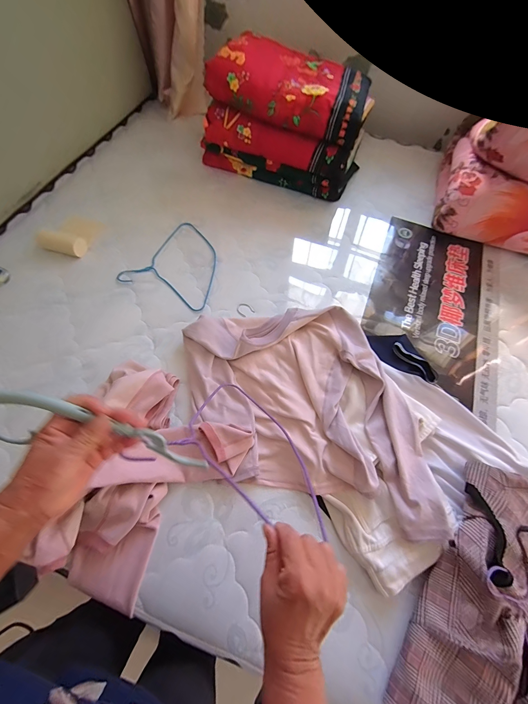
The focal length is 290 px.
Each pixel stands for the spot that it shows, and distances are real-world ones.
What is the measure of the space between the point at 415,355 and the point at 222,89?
0.983 metres

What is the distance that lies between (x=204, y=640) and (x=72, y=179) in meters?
1.381

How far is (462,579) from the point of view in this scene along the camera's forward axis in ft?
1.697

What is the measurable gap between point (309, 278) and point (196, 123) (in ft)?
3.120

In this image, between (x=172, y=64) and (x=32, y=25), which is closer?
(x=32, y=25)

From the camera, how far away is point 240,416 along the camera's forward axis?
2.222ft

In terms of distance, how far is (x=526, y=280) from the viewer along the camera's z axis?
3.028 feet

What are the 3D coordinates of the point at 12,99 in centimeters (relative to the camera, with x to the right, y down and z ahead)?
(-76.1, -76.4, 87.3)

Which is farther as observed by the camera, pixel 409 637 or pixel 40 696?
pixel 409 637

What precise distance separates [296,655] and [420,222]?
3.879 ft

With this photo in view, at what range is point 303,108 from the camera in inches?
34.64

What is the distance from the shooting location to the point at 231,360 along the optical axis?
0.729m

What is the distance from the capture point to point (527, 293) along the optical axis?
0.897 meters

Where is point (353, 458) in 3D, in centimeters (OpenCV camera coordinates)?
(18.3, 21.9, 59.3)

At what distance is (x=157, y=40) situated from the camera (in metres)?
1.153

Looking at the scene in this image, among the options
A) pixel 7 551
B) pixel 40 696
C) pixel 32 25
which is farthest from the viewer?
pixel 32 25

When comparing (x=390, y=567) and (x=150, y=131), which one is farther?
(x=150, y=131)

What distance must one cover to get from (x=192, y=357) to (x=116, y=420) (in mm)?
434

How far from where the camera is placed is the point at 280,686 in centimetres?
24.3

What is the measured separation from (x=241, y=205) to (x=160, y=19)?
0.831 m

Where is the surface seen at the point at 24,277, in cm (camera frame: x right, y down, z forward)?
(-69.5, -21.7, 83.5)

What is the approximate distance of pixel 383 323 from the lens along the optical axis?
2.703ft

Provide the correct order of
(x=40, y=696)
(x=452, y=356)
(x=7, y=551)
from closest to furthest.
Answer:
(x=40, y=696) < (x=7, y=551) < (x=452, y=356)
